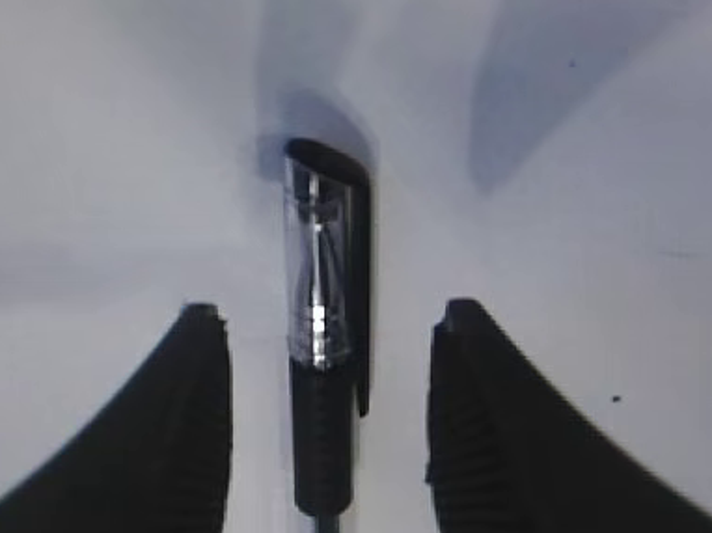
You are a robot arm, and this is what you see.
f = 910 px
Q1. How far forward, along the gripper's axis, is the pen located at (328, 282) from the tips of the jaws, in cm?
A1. The pen located at (328, 282) is 2 cm ahead.

